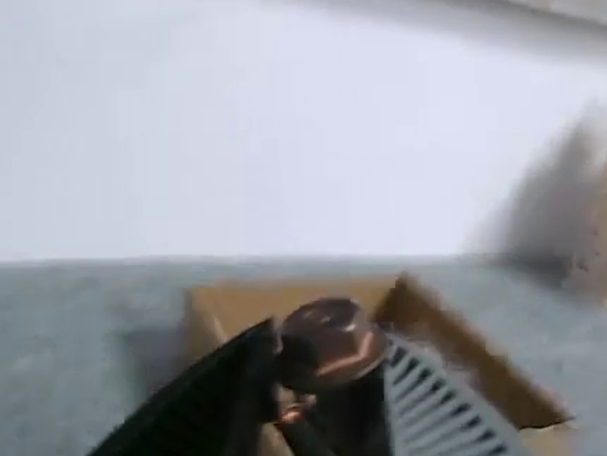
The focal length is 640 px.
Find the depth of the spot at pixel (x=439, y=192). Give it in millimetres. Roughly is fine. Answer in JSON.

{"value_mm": 578}

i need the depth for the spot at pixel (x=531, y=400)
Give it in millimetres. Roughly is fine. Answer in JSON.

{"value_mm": 313}

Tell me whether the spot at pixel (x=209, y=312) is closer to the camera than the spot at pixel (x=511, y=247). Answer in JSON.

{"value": true}

